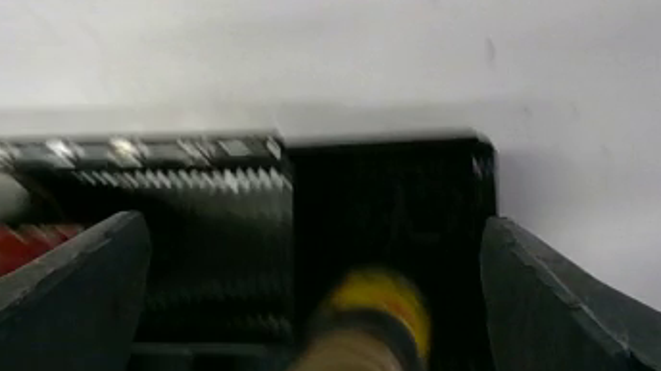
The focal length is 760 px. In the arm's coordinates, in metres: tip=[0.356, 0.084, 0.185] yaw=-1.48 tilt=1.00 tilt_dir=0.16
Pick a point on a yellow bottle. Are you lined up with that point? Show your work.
Yellow bottle: pixel (358, 364)
Spot straight below the gripper: (379, 230)
Gap right in the image ≈ 0.006 m (as if seen from straight overhead; perspective puts the point's pixel left of the landing spot)
Gap up in the image ≈ -0.030 m
Image right, in the arm's axes = (cos(yaw), sin(yaw)) = (cos(-1.48), sin(-1.48)) = (0.091, -0.996)
Image up, in the arm's axes = (-sin(yaw), cos(yaw)) = (0.996, 0.091)
Move = gap right × image right + gap up × image up = 0.006 × (0.091, -0.996) + (-0.030) × (0.996, 0.091) = (-0.029, -0.009) m
Target = tip + move = (0.356, 0.084) + (-0.029, -0.009) = (0.327, 0.075) m
Distance to move = √((-0.029)² + (-0.009)²) = 0.030 m
Lined up (within 0.02 m)? 0.030 ≥ 0.02, so no
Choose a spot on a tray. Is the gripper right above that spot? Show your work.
Tray: pixel (391, 185)
Spot straight below the gripper: (379, 230)
Gap right in the image ≈ 0.006 m
Gap up in the image ≈ 0.020 m
Image right, in the arm's axes = (cos(yaw), sin(yaw)) = (cos(-1.48), sin(-1.48)) = (0.091, -0.996)
Image up, in the arm's axes = (-sin(yaw), cos(yaw)) = (0.996, 0.091)
Move = gap right × image right + gap up × image up = 0.006 × (0.091, -0.996) + 0.020 × (0.996, 0.091) = (0.020, -0.004) m
Target = tip + move = (0.356, 0.084) + (0.020, -0.004) = (0.376, 0.080) m
Distance to move = √(0.020² + (-0.004)²) = 0.02040 m
Lined up (within 0.02 m)? 0.02040 ≥ 0.02, so no
